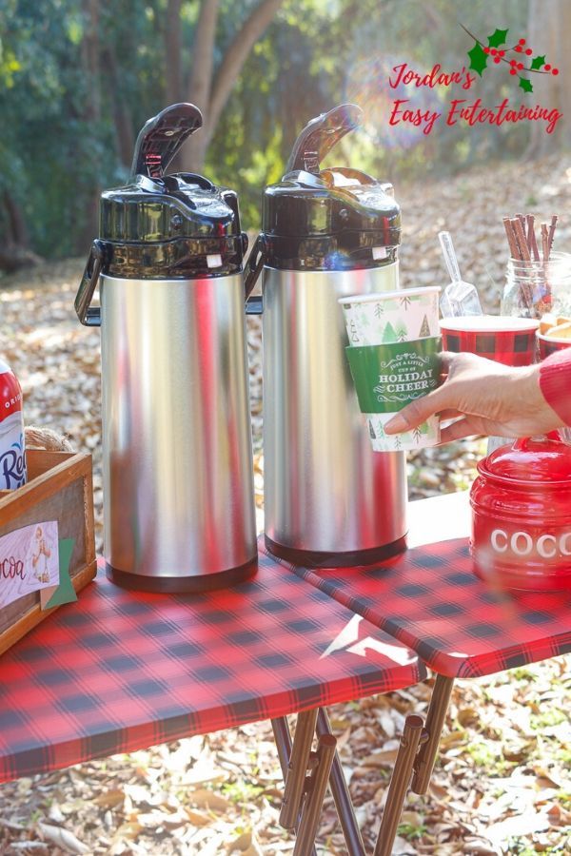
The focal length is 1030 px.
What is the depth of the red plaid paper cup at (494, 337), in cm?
131.0
